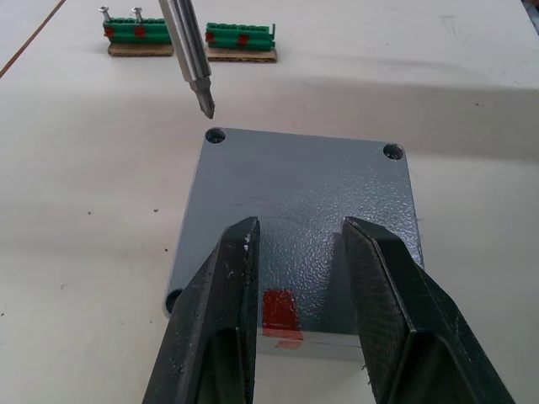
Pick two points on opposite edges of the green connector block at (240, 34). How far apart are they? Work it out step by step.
True span ≈ 1.6 cm
Edge pixels: (240, 25), (240, 48)
Span in the image = 48 − 25 = 23 px
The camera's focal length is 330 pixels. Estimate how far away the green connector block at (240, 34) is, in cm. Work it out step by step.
Distance = focal length × true span ÷ span in the image = 330 × 1.6 ÷ 23 = 23.0 cm
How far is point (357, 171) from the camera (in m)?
0.118
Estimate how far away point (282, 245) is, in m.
0.101
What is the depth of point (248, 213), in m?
0.107
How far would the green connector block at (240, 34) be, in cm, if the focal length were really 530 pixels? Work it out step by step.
Distance = focal length × true span ÷ span in the image = 530 × 1.6 ÷ 23 = 36.9 cm
